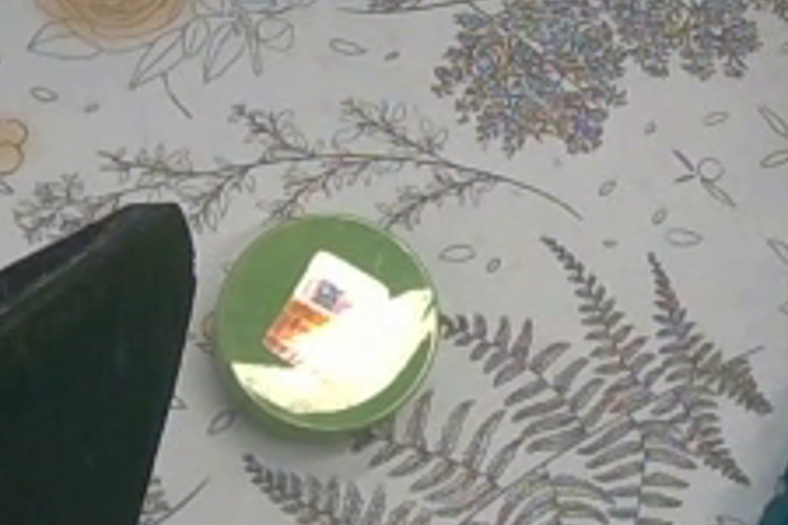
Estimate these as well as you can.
1. Give me the range from the camera to the round green jar lid. Tell me briefly.
About 30.3 cm from the camera.
2. With the gripper opened to 2.4 cm, will the round green jar lid fit between the fingers? Yes or no?
no
